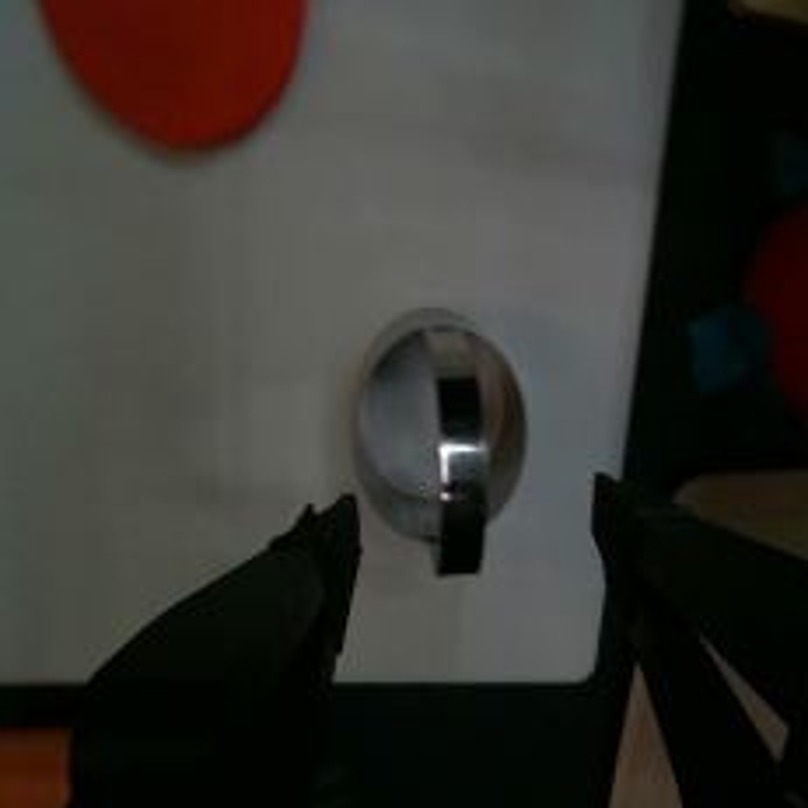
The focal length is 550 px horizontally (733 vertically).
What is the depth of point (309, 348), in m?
0.21
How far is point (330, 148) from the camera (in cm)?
19.5
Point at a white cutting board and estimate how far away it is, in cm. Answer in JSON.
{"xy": [211, 390], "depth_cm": 20.6}
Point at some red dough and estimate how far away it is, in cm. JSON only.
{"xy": [176, 54], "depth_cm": 18.0}
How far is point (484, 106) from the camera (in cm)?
20.1
